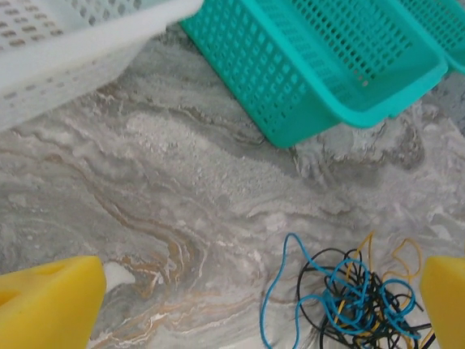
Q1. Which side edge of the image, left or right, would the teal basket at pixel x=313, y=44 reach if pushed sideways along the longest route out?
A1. left

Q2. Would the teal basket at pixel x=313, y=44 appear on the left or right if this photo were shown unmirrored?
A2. right

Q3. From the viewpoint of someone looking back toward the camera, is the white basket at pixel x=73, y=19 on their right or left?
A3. right

